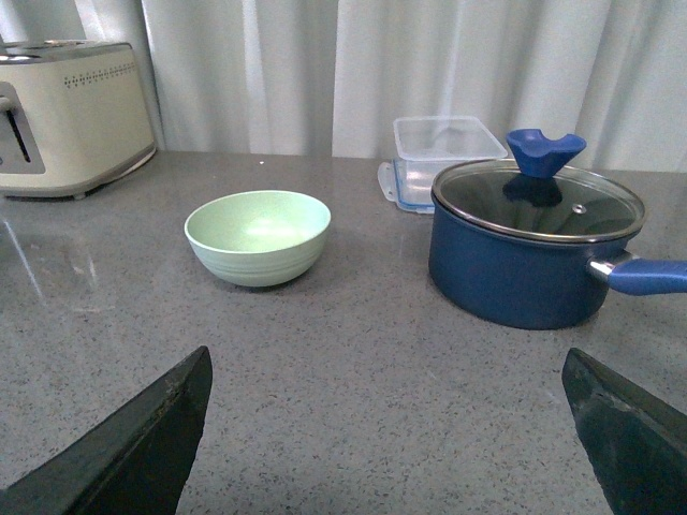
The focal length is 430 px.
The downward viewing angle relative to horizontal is 30 deg.
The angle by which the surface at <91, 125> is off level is 88 deg.
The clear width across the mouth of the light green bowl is 12cm.
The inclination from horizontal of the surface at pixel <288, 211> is 69 deg.
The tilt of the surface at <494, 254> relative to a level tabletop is 83 deg.
